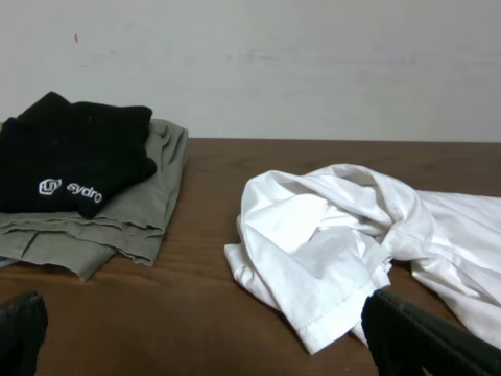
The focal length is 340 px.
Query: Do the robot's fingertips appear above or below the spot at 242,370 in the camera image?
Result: above
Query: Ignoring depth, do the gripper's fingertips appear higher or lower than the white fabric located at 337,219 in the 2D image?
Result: lower
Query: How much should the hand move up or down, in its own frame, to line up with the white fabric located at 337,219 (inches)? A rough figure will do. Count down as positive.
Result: 4
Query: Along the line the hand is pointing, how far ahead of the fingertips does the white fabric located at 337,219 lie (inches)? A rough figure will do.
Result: 9
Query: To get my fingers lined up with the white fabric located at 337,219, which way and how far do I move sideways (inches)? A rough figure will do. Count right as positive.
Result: 5
